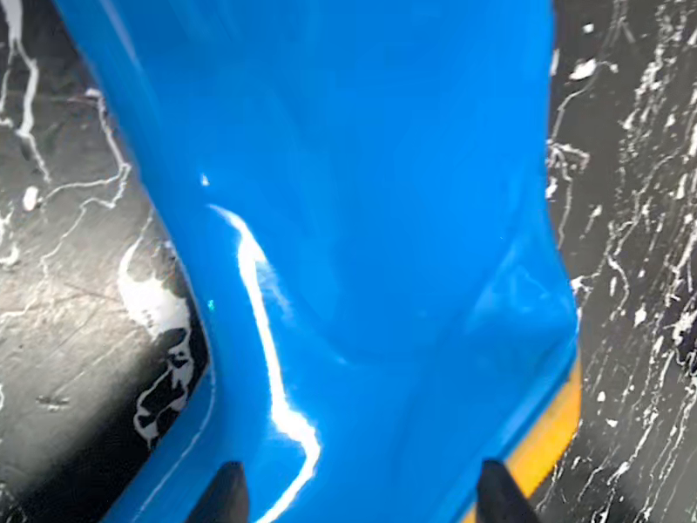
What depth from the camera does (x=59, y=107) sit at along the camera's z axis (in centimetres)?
15.1

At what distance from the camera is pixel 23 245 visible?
162 mm

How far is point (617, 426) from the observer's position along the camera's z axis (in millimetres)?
388

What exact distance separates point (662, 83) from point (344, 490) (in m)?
0.23

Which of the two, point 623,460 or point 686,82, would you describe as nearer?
point 686,82

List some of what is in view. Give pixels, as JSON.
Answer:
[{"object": "boot", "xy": [299, 57]}]

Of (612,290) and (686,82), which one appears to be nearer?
(686,82)

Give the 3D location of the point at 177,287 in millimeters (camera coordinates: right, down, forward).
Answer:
(-54, 6, 190)

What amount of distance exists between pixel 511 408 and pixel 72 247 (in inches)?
5.83

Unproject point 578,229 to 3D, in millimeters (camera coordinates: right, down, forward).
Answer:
(114, -16, 288)

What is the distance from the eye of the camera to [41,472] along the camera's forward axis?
0.19 meters

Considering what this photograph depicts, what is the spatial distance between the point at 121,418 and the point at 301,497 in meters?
0.06

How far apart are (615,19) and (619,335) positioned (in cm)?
17.8

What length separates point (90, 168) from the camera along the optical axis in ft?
0.53

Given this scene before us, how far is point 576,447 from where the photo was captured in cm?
37.1

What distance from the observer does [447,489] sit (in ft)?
0.65

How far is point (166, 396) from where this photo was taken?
0.674 ft
